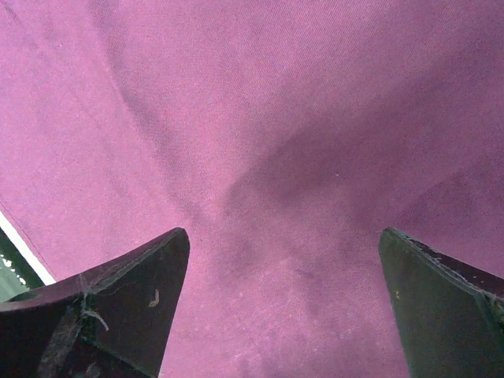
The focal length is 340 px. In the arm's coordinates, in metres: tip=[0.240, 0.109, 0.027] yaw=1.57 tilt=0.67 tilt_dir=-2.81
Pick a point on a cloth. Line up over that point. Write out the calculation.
Cloth: pixel (283, 126)
Spot straight below the gripper: (295, 218)
Offset right in the picture ≈ -0.005 m
Offset up in the picture ≈ 0.045 m
Picture right, in the arm's axes = (cos(yaw), sin(yaw)) = (cos(1.57), sin(1.57)) = (0.001, 1.000)
Picture up, in the arm's axes = (-sin(yaw), cos(yaw)) = (-1.000, 0.001)
Move = offset right · picture right + offset up · picture up = -0.005 · (0.001, 1.000) + 0.045 · (-1.000, 0.001) = (-0.045, -0.005) m
Target = tip + move = (0.240, 0.109) + (-0.045, -0.005) = (0.195, 0.104) m
Distance to move = √((-0.045)² + (-0.005)²) = 0.045 m
Already lined up (within 0.02 m)? 0.045 ≥ 0.02, so no
